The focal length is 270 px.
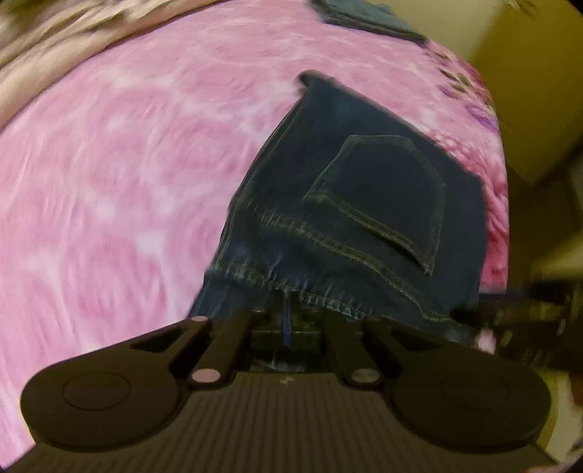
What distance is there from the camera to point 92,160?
231 millimetres

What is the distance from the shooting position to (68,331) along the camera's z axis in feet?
0.488

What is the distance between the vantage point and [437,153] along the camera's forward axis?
28.1cm

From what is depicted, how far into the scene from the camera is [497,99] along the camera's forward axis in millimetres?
1092

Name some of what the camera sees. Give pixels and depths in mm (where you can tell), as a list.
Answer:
- yellowish wall (539, 91)
- pink bedsheet (127, 181): 225 mm
- beige blanket (54, 47)

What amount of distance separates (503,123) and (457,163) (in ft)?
5.005

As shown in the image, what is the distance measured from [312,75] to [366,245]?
24.0 centimetres

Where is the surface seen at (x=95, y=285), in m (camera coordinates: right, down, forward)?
(-0.150, 0.042, 0.173)

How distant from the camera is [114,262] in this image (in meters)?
0.186

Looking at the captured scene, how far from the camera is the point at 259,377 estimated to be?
61mm

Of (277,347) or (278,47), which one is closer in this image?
(277,347)

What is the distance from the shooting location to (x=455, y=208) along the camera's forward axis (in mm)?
238

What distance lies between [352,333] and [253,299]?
74 millimetres

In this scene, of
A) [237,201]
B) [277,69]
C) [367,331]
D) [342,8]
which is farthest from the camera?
[342,8]

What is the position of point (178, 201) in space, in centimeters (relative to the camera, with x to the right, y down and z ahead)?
(-9.3, -2.7, 22.2)

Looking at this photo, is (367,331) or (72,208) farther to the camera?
(72,208)

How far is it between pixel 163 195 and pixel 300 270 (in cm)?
14.5

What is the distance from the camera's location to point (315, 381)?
0.192 feet
